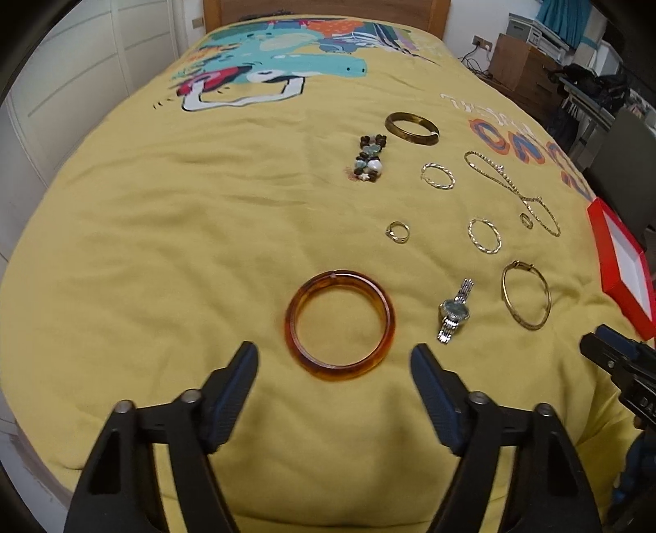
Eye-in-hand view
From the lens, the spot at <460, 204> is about 226 millimeters away.
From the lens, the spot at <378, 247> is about 197 millimeters away.
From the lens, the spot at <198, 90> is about 372 millimeters away.
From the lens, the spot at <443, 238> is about 205 millimeters away.
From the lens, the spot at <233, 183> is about 223 millimeters away.
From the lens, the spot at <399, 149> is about 263 millimeters away.
